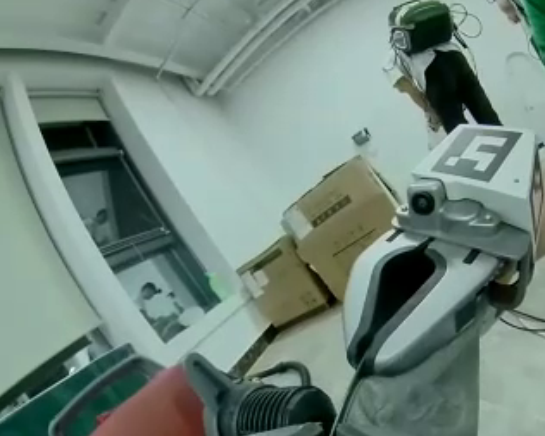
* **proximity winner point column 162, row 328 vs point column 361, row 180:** point column 361, row 180
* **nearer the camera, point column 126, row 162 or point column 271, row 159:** point column 126, row 162
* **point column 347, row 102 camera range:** 269 cm
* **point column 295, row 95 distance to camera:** 292 cm
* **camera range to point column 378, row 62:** 248 cm
